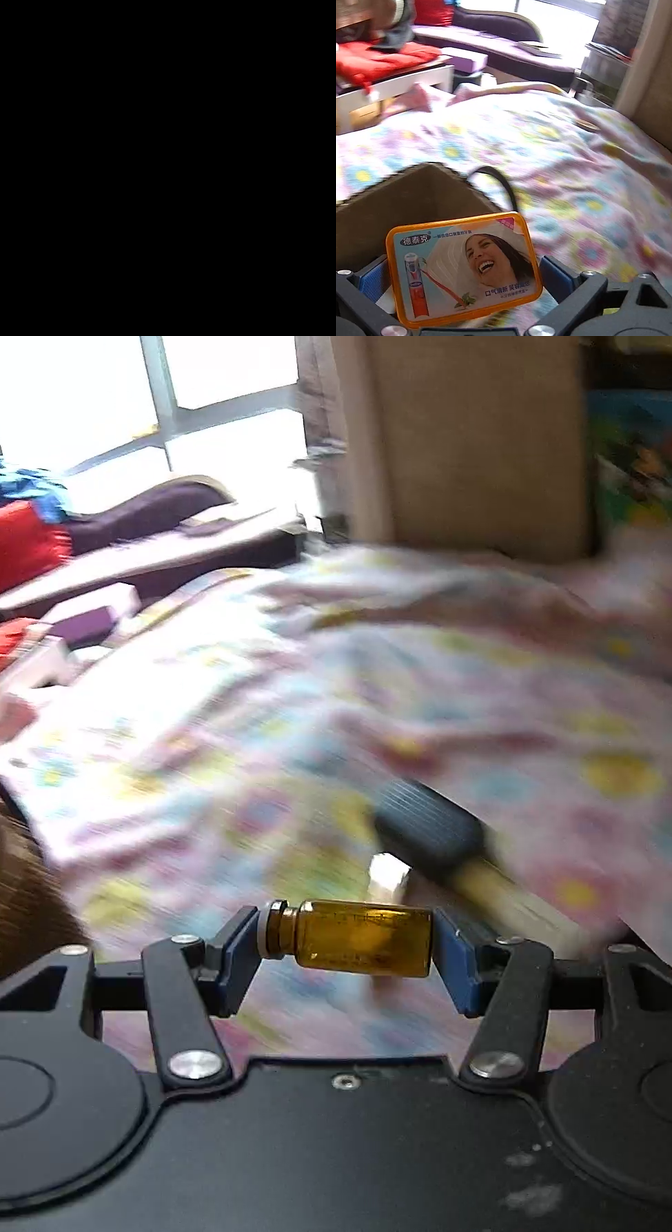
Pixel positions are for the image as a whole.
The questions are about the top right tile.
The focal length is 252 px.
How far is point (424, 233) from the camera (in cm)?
13.4
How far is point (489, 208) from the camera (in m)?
0.248
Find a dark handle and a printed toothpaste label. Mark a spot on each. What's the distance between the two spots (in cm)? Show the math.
Dark handle: pixel (504, 181), depth ≈ 23.3 cm
Printed toothpaste label: pixel (463, 267), depth ≈ 13.3 cm
Offset in the image plane ≈ 6.5 cm
Depth offset = 23.3 - 13.3 = 10.0 cm
Distance = √(offset in the image plane² + depth offset²) = √(6.5² + 10.0²) = 11.9 cm
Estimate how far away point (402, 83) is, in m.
0.701
